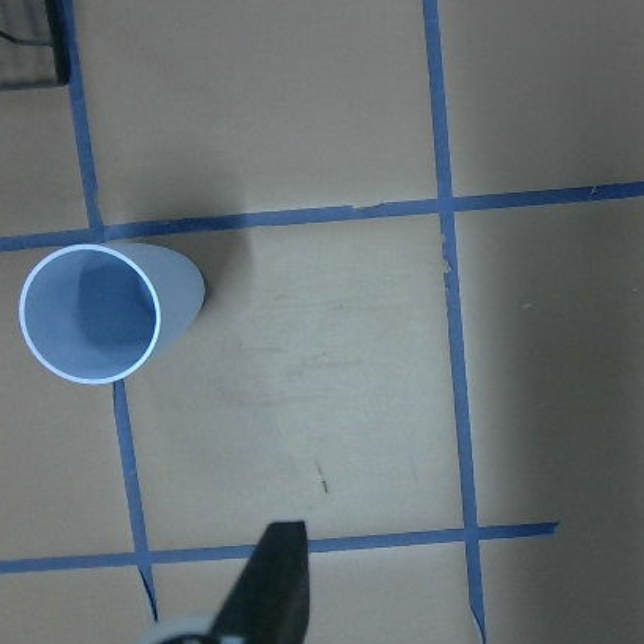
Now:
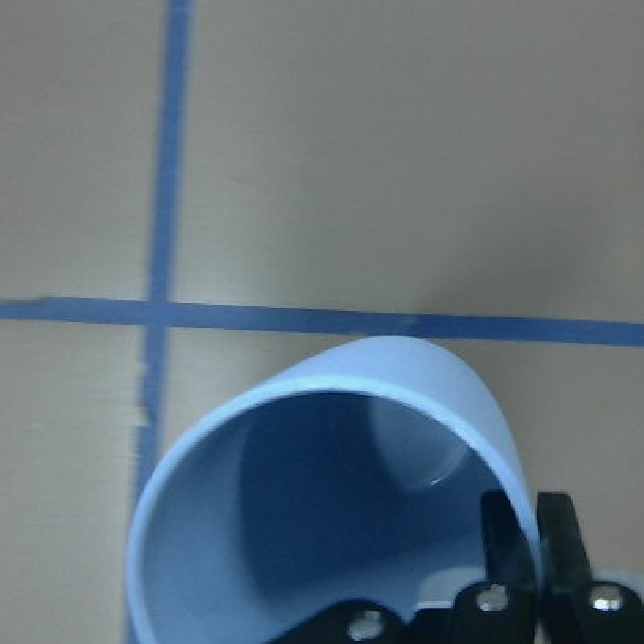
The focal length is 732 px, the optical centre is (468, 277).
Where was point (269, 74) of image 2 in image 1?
[494, 54]
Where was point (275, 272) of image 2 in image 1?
[511, 171]
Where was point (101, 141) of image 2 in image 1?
[402, 107]
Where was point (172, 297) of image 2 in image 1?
[453, 194]
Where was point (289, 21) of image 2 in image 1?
[502, 19]
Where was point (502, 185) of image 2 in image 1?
[640, 100]
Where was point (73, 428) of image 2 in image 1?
[405, 278]
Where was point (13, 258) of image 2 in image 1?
[360, 183]
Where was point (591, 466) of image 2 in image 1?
out of view
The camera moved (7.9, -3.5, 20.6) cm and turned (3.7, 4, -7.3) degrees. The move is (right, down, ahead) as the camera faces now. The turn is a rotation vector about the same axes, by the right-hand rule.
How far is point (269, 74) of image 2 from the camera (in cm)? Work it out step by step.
Match in image 1: (494, 54)
Lens distortion: small
Corrected for the turn = (494, 54) rotated by (-3.7, -4, 7.3) degrees = (468, 107)
Shift in x = 468 - 269 = 199 px
Pixels from centre = 468 - 468 = 0 px
Depth = (focal length * move right - pixels from centre * move ahead) / shift = (732 * 7.9 - 0 * 20.6) / 199 = (5782.8 - 0) / 199 = 5782.8 / 199 = 29.1 cm
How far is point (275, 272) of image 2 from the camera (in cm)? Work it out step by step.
Match in image 1: (511, 171)
Lens distortion: small
Corrected for the turn = (511, 171) rotated by (-3.7, -4, 7.3) degrees = (470, 222)
Shift in x = 470 - 275 = 195 px
Pixels from centre = 470 - 468 = 2 px
Depth = (focal length * move right - pixels from centre * move ahead) / shift = (732 * 7.9 - 2 * 20.6) / 195 = (5782.8 - 41.2) / 195 = 5741.6 / 195 = 29.4 cm
